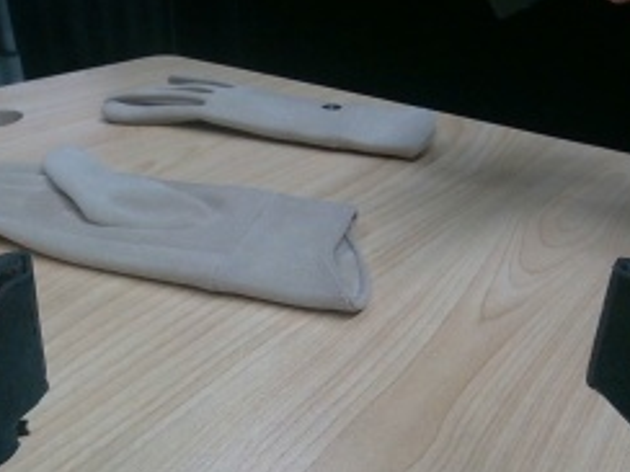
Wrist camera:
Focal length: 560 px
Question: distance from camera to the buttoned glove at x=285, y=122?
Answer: about 15 inches

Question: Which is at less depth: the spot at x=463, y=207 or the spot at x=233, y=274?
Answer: the spot at x=233, y=274

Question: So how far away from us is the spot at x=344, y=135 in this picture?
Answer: about 15 inches

